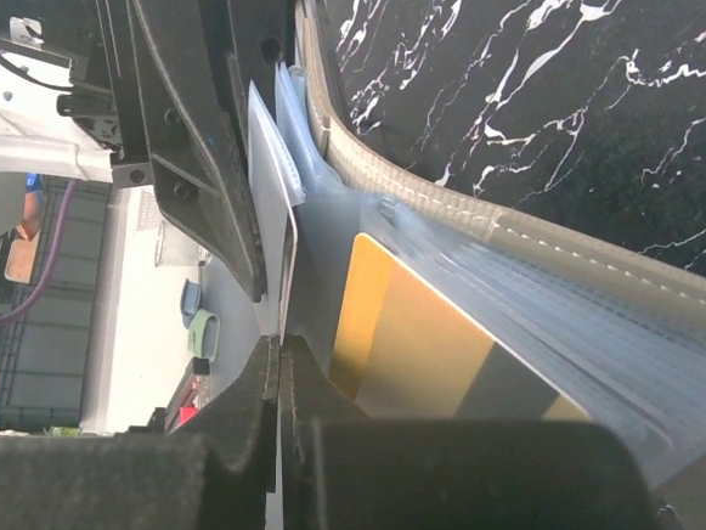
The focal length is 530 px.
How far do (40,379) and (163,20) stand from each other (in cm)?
230.2

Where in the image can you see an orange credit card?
[405, 344]

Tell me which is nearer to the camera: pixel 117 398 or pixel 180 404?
pixel 180 404

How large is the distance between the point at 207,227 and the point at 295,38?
0.239 feet

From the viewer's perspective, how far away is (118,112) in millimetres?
200

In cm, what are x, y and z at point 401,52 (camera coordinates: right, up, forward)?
(3.7, 16.7, 42.5)

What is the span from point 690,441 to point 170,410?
1.023m

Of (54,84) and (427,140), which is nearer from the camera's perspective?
(54,84)

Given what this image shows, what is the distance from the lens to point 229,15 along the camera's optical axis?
169 millimetres

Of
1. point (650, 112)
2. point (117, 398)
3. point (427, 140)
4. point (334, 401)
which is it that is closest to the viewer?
point (334, 401)

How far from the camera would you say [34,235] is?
7.839 feet

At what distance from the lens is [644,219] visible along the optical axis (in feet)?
0.740

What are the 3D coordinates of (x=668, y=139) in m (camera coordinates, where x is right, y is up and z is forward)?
(0.123, 0.049, 0.222)

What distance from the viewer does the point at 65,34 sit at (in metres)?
0.235

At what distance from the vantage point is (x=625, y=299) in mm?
101

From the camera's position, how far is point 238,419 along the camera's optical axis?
0.265ft

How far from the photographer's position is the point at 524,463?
3.3 cm

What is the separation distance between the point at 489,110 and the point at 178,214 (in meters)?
0.202
